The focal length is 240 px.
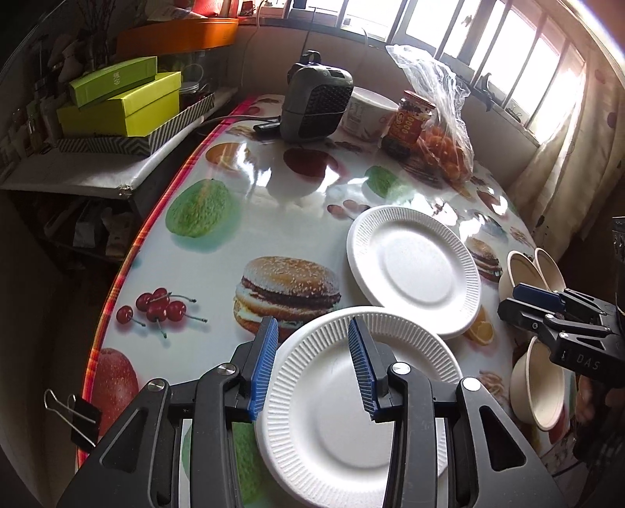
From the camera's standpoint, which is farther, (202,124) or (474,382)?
(202,124)

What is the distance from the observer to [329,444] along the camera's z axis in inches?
5.53

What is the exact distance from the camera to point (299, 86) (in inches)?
10.36

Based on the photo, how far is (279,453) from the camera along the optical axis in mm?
124

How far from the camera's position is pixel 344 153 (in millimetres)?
370

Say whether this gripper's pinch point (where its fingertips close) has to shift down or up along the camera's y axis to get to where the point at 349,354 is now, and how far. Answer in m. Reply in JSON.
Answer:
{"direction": "down", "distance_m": 0.039}

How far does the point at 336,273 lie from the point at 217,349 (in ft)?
0.423

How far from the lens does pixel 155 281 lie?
18.3 centimetres

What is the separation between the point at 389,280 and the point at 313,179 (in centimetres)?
16.7

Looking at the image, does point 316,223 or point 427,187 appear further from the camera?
point 427,187

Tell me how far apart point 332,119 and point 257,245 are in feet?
0.848

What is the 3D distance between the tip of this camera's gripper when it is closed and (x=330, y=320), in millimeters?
54

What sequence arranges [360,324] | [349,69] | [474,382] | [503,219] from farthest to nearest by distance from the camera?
[349,69] → [503,219] → [360,324] → [474,382]

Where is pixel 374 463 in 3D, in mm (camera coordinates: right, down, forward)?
(50, 158, 135)

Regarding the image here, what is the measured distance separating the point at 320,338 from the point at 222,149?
0.961 feet

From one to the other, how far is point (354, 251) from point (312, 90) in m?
0.230

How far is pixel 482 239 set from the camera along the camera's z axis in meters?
0.337

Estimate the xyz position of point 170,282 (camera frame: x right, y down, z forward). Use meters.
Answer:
(-0.124, 0.018, 0.186)

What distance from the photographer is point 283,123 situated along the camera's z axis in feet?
1.049

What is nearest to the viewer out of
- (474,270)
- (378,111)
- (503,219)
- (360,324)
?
(360,324)

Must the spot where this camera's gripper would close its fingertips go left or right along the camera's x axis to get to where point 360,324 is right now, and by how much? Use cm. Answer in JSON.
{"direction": "right", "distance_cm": 2.3}

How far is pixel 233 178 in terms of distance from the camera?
0.276 meters

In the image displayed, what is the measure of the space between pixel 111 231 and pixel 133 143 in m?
0.287

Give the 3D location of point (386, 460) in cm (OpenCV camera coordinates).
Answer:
(6.1, 15.9, 13.6)

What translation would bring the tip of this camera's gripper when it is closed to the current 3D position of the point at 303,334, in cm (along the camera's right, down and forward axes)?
(-0.5, 1.9, 4.1)

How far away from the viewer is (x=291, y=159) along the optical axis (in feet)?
1.066
